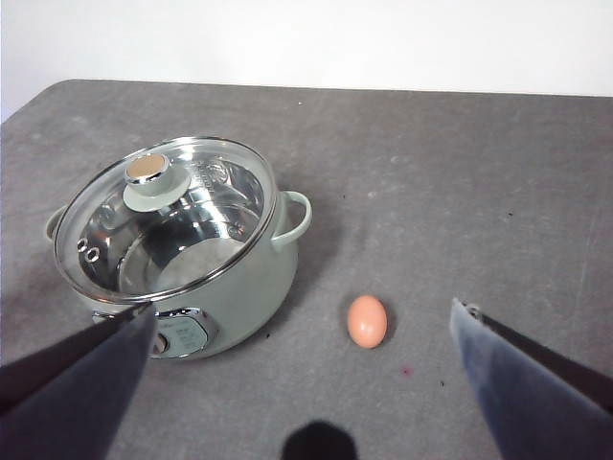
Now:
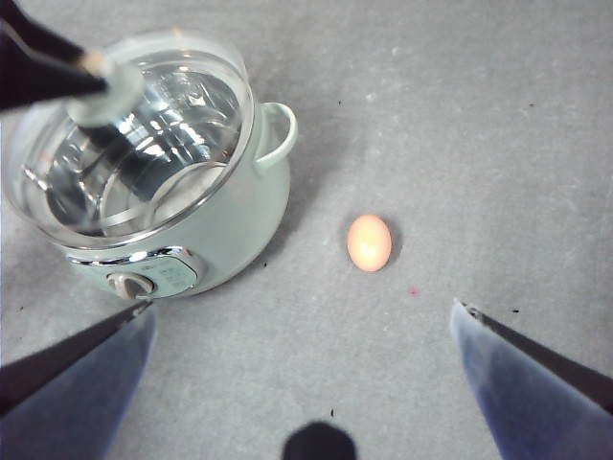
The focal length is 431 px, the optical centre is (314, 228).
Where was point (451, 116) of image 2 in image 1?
[441, 217]
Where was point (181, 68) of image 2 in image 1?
[217, 157]
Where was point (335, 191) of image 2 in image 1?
[337, 273]
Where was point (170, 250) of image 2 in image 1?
[188, 311]
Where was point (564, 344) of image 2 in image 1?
hidden
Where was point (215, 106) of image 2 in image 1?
[241, 191]
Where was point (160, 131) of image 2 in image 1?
[186, 207]
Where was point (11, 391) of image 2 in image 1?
on the gripper
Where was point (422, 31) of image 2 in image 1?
[418, 145]
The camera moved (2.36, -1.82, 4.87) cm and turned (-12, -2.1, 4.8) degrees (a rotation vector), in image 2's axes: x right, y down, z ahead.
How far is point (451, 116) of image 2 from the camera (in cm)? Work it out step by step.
Match in image 1: (441, 217)
Lens distortion: small
With the camera's turn undone = (441, 217) rotated by (12, 2.1, -4.8) degrees = (457, 112)
Parallax in x = 457 - 451 = 6 px, too small to triangulate
Depth by eye ≈ 49.7 cm
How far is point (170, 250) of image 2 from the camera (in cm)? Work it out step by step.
Match in image 1: (188, 311)
Lens distortion: small
With the camera's turn undone = (188, 311) rotated by (12, 2.1, -4.8) degrees = (211, 229)
Parallax in x = 211 - 170 = 41 px
Pixels from centre = 211 - 314 = -103 px
Depth = (focal length * move right - pixels from centre * move ahead) / parallax = (431 * 2.36 - (-103) * 4.87) / 41 = (1017.16 - (-501.61)) / 41 = 1518.77 / 41 = 37.0 cm
